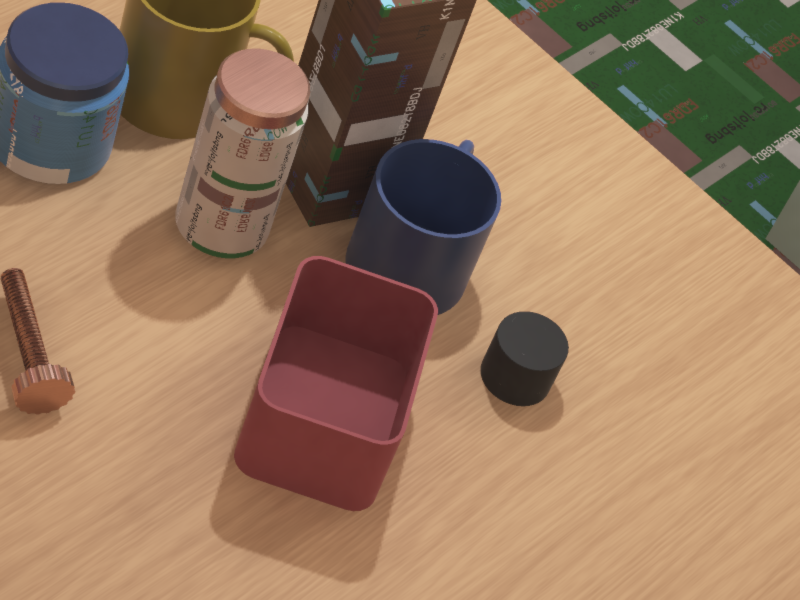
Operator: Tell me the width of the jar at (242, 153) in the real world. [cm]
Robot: 6
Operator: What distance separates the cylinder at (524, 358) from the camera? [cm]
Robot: 150
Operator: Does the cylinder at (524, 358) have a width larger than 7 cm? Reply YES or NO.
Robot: NO.
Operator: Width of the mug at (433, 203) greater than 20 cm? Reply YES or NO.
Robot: NO.
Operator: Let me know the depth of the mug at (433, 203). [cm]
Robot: 159
